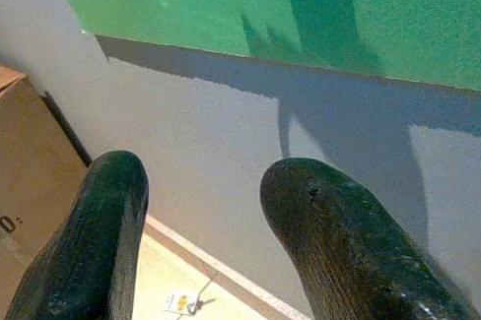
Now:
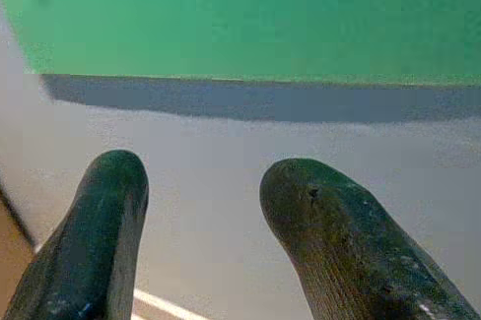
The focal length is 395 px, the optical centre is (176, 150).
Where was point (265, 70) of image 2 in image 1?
[344, 55]
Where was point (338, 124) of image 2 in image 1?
[444, 134]
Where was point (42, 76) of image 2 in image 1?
[94, 36]
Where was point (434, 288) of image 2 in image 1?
on the gripper
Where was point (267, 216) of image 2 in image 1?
on the gripper
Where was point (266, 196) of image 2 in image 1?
on the gripper
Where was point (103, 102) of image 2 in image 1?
[155, 70]
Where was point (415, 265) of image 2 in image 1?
on the gripper
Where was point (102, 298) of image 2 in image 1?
on the gripper
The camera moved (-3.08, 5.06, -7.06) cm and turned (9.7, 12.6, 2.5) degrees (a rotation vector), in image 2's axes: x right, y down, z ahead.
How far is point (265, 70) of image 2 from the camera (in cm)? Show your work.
Same point in image 1: (344, 55)
Lens distortion: small
With the camera's turn undone = (344, 55) rotated by (-9.7, -12.6, -2.5) degrees = (243, 123)
Shift in y = 123 - 70 = 53 px
Pixels from centre = 123 - 150 = -27 px
Depth = (focal length · move down - pixels from centre · move ahead) / shift = (395 · 5.06 - (-27) · (-7.06)) / 53 = (1998.7 - 190.62) / 53 = 1808.08 / 53 = 34.1 cm
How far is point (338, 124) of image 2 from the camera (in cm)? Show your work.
Same point in image 1: (444, 134)
Lens distortion: too large to triangulate
Depth by eye ≈ 34.3 cm
